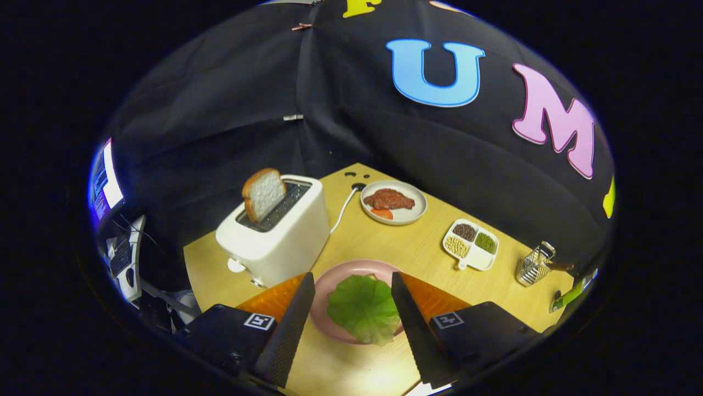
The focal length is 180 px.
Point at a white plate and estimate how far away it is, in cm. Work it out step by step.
Position in the image: (409, 214)
Opposite edges: (361, 202), (427, 202)
Span in the image = 427 - 361 = 66 px
True span ≈ 20.6 cm
Depth = focal length × true span / span in the image = 180 × 20.6 / 66 = 56.2 cm
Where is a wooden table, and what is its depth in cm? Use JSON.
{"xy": [384, 239], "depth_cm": 44.2}
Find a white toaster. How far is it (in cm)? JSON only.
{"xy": [277, 236], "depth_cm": 23.2}
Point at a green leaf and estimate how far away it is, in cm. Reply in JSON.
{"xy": [364, 308], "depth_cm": 24.3}
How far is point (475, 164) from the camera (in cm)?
45.1
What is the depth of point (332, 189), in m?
0.628
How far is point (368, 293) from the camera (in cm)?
26.8
